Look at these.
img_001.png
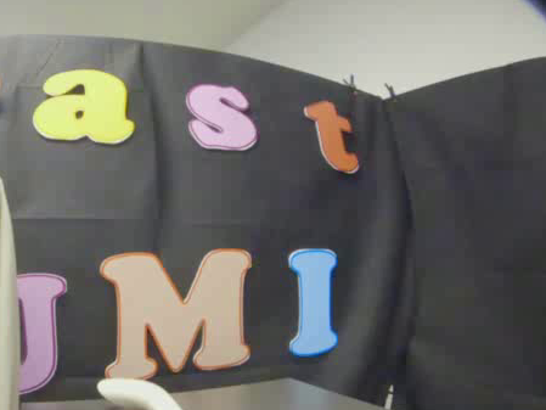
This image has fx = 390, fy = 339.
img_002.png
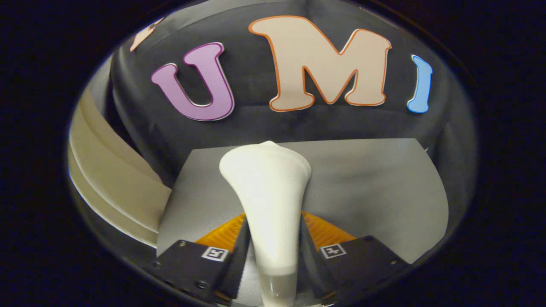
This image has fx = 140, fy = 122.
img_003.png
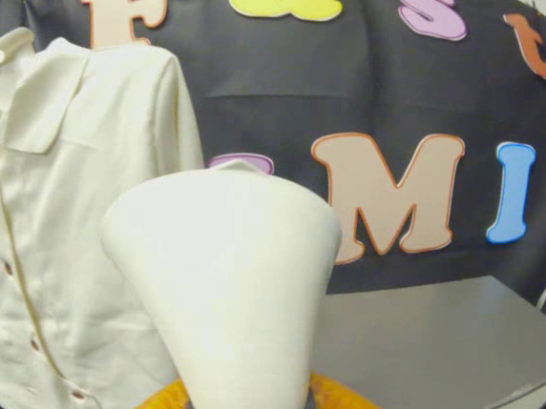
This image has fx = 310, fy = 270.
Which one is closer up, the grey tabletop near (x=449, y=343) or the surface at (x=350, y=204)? The grey tabletop near (x=449, y=343)
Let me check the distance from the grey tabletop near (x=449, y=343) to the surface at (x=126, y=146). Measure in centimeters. 45 cm
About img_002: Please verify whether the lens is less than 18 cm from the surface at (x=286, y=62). No
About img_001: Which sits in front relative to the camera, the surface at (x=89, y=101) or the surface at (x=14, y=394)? The surface at (x=14, y=394)
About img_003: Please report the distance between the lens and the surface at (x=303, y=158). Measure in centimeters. 58 cm
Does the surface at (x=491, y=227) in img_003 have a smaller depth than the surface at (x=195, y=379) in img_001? Yes
